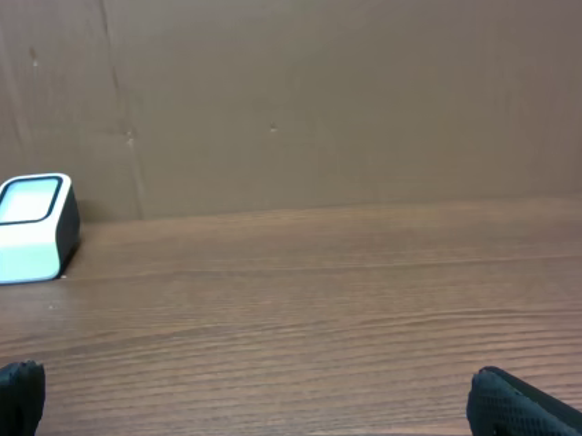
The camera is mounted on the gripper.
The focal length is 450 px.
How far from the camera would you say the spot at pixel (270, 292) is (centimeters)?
45.0
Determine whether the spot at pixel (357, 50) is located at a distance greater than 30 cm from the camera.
Yes
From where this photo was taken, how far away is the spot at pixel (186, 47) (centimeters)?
54.3
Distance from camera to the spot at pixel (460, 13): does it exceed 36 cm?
Yes
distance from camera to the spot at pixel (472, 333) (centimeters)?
38.4
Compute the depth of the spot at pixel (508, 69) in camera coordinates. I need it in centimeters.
58.5
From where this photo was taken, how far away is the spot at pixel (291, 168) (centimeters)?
62.0
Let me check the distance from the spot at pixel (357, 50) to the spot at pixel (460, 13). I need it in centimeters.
12.7
